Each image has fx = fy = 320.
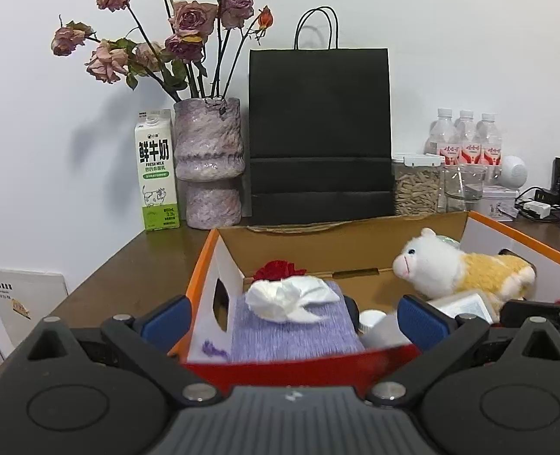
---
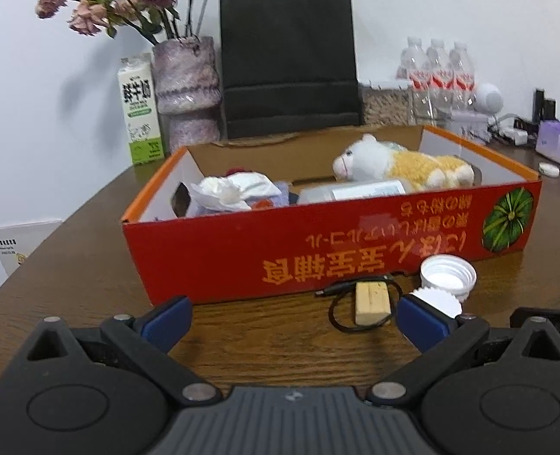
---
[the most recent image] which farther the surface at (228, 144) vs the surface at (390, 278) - The surface at (228, 144).
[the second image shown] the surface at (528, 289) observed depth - 19.4 centimeters.
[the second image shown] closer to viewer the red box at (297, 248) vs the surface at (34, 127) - The red box at (297, 248).
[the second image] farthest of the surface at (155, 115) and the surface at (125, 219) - The surface at (155, 115).
